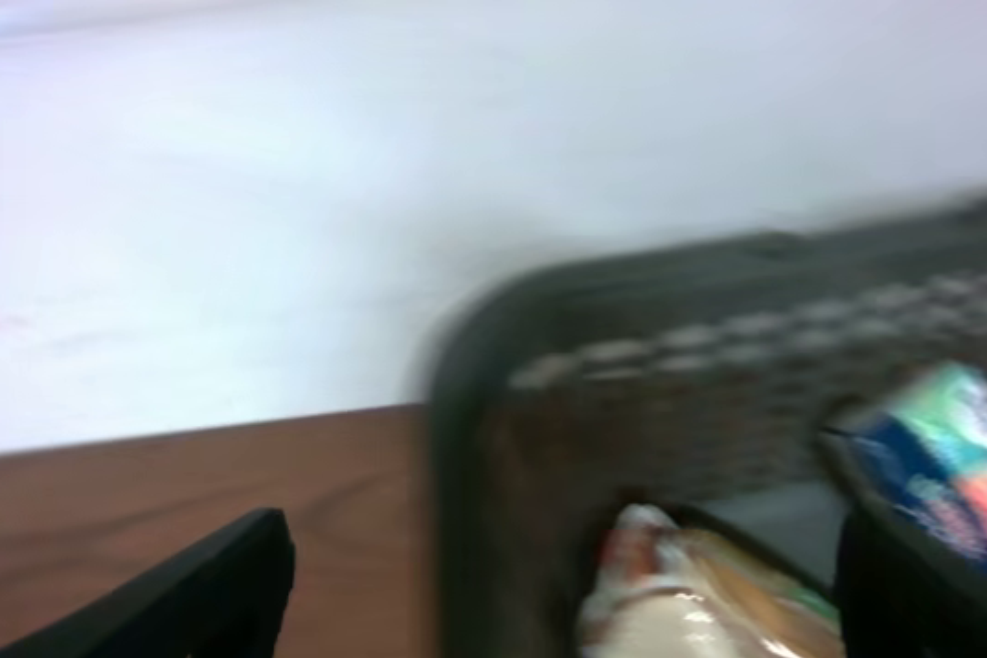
1. Does the straight-line distance between the gripper's fingertips and the colourful tissue pack at pixel (x=941, y=451) exceed 0.7 meters?
No.
2. The colourful tissue pack at pixel (x=941, y=451) is the target. Which way does the basket at pixel (x=644, y=375) have to move in the image to reach it, right or left?
Right.
